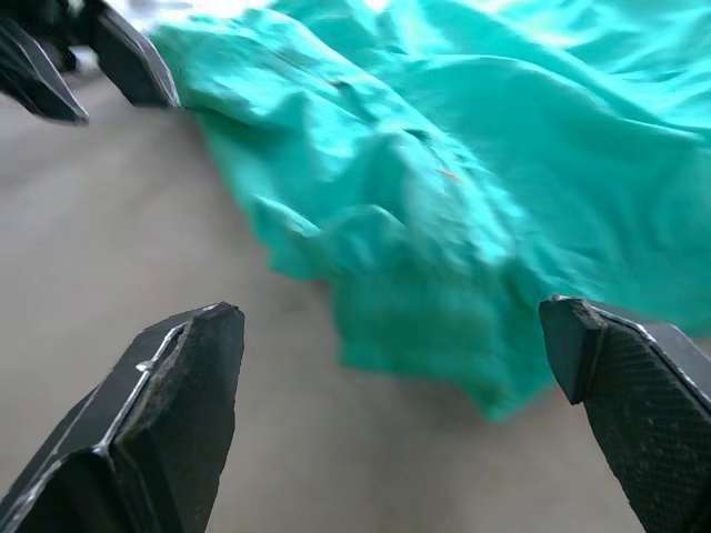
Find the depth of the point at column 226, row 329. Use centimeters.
8.6 cm.
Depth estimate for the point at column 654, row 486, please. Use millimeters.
66 mm.
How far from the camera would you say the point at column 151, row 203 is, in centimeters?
23.1 cm.
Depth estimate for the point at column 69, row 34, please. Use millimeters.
213 mm.
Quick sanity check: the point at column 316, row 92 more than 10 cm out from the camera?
Yes.
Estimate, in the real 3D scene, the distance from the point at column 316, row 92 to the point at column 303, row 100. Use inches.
0.5 in.
